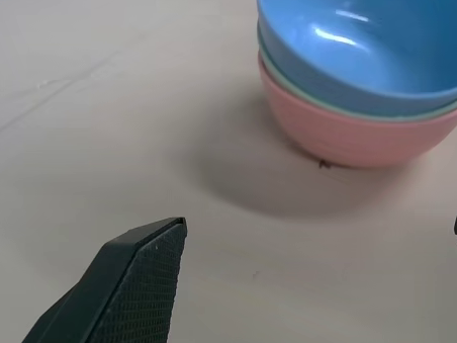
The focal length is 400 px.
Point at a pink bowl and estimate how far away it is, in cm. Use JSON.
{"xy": [342, 140], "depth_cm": 20.9}
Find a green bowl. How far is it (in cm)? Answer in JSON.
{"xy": [270, 66], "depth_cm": 20.6}
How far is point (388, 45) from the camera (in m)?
0.277
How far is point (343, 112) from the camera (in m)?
0.193
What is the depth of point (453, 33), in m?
0.243
